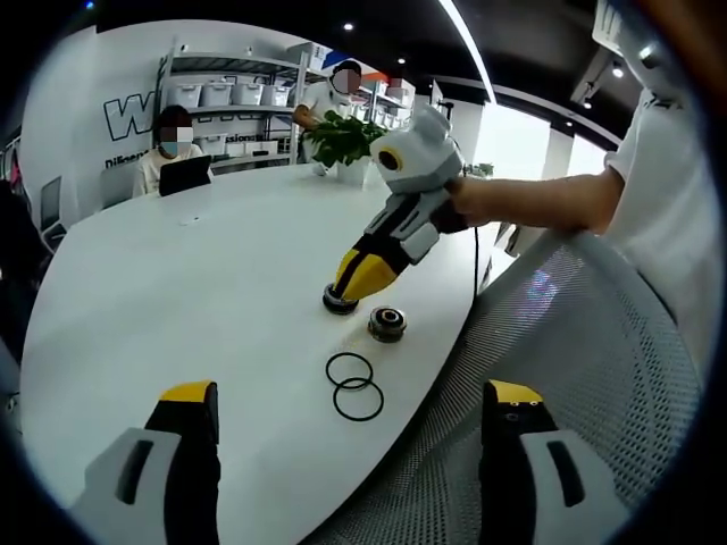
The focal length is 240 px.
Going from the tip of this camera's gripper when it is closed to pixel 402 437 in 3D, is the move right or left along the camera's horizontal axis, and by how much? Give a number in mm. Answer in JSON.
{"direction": "right", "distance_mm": 34}

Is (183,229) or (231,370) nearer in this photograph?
(231,370)

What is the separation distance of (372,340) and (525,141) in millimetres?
6013

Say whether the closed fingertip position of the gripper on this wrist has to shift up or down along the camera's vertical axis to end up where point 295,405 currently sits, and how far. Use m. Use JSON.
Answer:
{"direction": "down", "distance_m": 0.051}

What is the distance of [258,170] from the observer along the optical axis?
1.053 m

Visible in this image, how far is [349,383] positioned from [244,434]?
105 mm

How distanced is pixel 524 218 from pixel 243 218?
539mm

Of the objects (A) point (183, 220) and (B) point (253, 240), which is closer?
(B) point (253, 240)

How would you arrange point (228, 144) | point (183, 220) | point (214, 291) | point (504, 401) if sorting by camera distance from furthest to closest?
point (228, 144), point (183, 220), point (214, 291), point (504, 401)

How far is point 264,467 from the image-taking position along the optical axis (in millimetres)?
124

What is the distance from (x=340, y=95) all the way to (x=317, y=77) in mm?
1573

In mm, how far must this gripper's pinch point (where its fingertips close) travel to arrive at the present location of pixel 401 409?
97

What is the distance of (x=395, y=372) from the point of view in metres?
0.219

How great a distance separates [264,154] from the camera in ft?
7.349

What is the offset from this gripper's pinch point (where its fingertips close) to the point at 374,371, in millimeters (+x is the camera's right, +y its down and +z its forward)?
(11, 34, 102)

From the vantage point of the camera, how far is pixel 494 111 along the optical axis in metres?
3.913

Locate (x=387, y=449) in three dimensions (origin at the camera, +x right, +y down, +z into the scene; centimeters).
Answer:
(2.3, 13.6, 15.2)

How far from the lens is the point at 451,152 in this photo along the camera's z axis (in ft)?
0.619

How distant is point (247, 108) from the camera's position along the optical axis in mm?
1676

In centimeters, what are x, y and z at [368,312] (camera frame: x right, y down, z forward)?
(1.2, 4.5, 28.9)

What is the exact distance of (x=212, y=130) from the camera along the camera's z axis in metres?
1.952

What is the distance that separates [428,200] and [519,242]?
0.914 meters

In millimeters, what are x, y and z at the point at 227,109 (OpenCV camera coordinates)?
(-1181, -1501, 1540)

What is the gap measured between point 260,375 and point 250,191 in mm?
692

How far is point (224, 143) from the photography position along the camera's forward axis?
1.845 metres

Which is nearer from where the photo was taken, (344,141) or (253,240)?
(253,240)

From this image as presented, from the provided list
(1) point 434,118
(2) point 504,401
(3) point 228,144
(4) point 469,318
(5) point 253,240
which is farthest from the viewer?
(3) point 228,144
